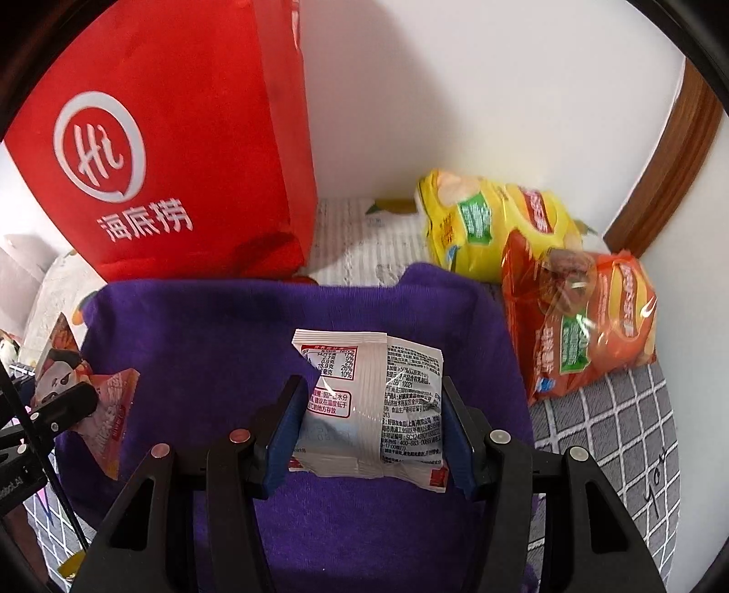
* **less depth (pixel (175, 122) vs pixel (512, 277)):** Pixel (175, 122)
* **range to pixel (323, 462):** 97 mm
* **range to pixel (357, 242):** 246 mm
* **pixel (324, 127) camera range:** 210 mm
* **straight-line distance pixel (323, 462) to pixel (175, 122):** 165 mm
